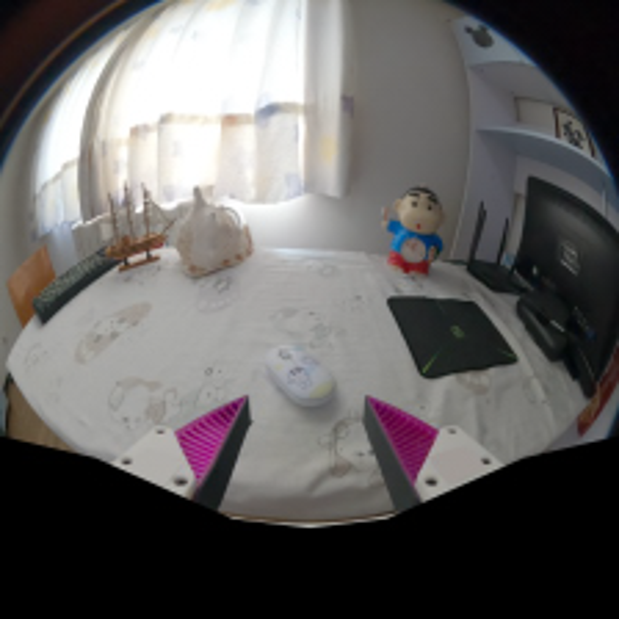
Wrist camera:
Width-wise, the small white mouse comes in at 0.054m.
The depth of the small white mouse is 0.285m.
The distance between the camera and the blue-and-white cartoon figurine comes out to 0.531m.
